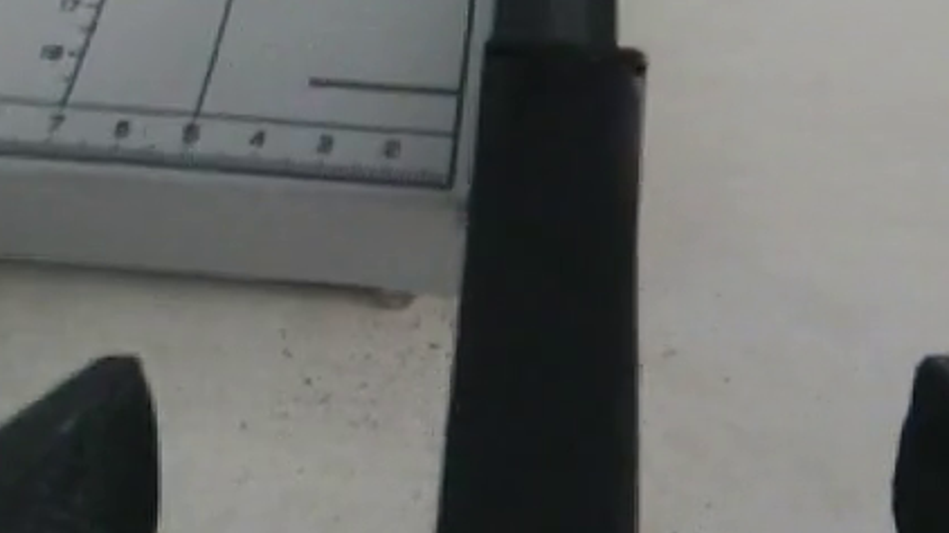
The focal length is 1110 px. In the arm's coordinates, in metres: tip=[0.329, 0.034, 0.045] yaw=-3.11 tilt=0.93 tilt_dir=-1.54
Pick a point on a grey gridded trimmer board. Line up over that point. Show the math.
Grey gridded trimmer board: at (205, 82)
Where the gripper would land: (533, 433)
Gap right in the picture ≈ -0.051 m
Gap up in the picture ≈ 0.063 m
Picture right, in the arm's axes = (cos(yaw), sin(yaw)) = (cos(-3.11), sin(-3.11)) = (-1.000, -0.032)
Picture up, in the arm's axes = (-sin(yaw), cos(yaw)) = (0.032, -1.000)
Move = gap right × picture right + gap up × picture up = -0.051 × (-1.000, -0.032) + 0.063 × (0.032, -1.000) = (0.053, -0.061) m
Goal = tip + move = (0.329, 0.034) + (0.053, -0.061) = (0.382, -0.027) m
Distance to move = √(0.053² + (-0.061)²) = 0.081 m
Lined up before the move (within 0.02 m)? 0.081 ≥ 0.02, so no
